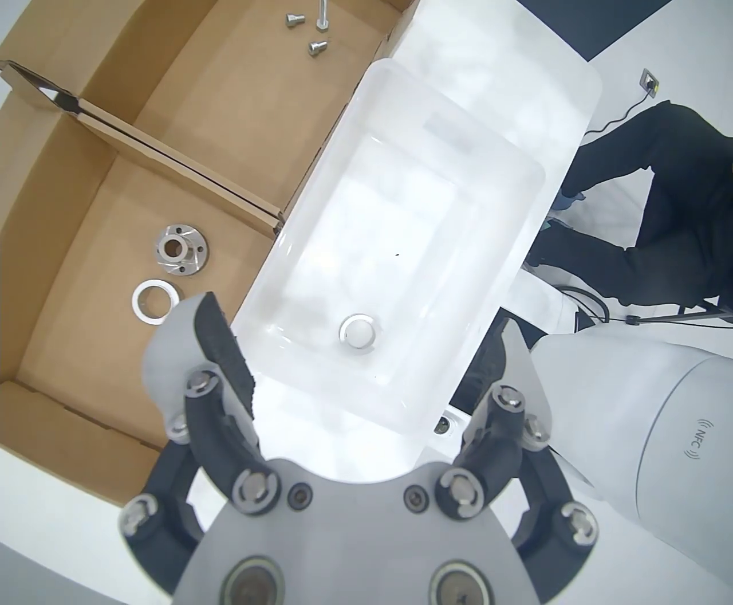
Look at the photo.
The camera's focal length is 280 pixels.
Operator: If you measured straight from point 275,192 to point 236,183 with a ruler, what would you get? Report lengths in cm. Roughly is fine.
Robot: 4 centimetres
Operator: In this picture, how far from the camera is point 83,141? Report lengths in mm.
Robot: 247 millimetres
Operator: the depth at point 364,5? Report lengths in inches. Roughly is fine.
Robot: 12 inches
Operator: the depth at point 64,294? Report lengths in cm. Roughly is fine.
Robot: 29 centimetres
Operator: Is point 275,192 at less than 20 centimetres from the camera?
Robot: nope
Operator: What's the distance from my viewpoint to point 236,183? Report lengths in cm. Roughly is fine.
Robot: 31 centimetres
